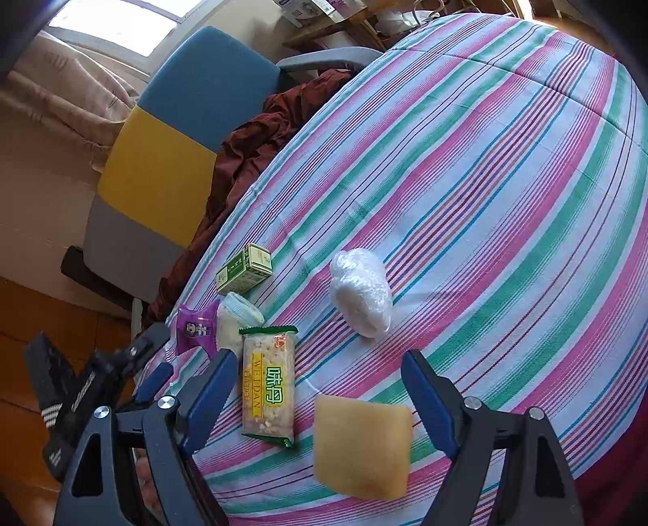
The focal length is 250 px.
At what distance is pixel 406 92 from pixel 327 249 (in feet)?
0.70

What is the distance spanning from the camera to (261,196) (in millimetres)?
329

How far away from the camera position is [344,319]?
19.4 cm

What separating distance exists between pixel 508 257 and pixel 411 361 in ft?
0.32

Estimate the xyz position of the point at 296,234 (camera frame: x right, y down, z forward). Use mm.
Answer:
(-24, -49, 259)

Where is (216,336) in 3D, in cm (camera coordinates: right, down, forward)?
(-10.4, 5.6, 23.3)

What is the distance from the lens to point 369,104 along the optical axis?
0.25 meters

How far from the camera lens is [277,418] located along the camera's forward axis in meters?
0.18

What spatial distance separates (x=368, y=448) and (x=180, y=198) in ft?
3.04

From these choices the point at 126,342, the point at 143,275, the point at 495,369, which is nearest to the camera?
the point at 495,369

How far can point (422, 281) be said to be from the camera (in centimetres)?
16.2

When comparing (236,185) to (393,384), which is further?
(236,185)

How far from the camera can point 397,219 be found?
187 millimetres

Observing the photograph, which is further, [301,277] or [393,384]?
[301,277]

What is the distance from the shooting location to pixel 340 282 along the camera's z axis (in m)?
0.16

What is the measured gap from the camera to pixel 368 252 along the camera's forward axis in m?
0.17

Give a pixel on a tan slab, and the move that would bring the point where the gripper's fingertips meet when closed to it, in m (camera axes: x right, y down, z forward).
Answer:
(362, 445), offset (0.023, 0.056, -0.012)

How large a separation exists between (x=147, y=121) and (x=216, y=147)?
0.952 feet
